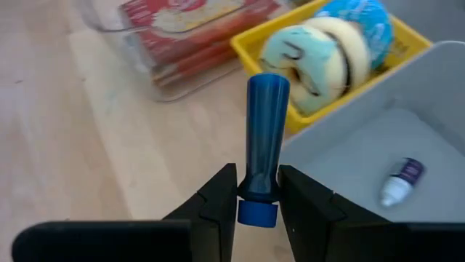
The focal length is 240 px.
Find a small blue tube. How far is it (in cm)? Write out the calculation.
Position in the image: (265, 124)
Opposite edges: (255, 225), (269, 73)
Span in the image = √((269 − 255)² + (225 − 73)²) = 153 px
Actual span ≈ 6.3 cm
Depth = focal length × actual span / span in the image = 240 × 6.3 / 153 = 9.9 cm
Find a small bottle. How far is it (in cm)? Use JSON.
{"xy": [402, 181], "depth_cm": 19.7}
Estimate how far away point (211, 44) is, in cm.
26.0
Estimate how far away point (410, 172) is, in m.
0.200
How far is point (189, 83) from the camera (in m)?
0.272
